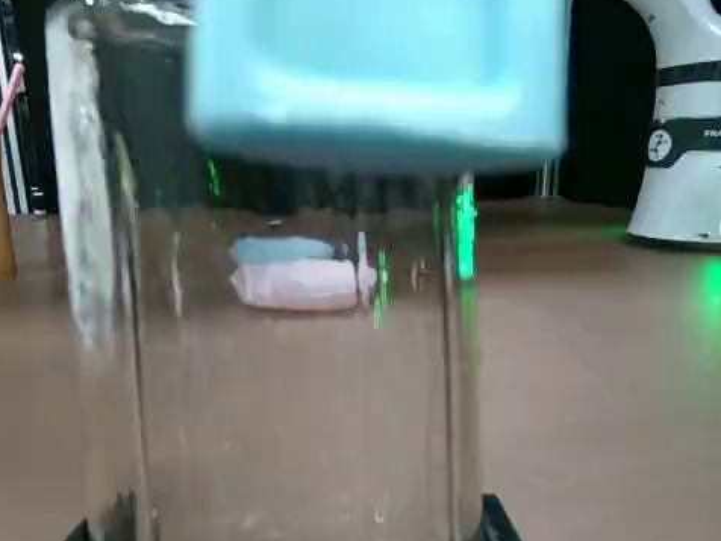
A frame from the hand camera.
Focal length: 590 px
Using the gripper's own axes, the move from the fingertips to the lid at x=380, y=47 is 0.02m to the right, 0.10m up and 0.06m back.
Along the gripper's own axes, the jar at x=288, y=396 is offset from the fingertips by 0.00m to the left, 0.04m up and 0.03m back.
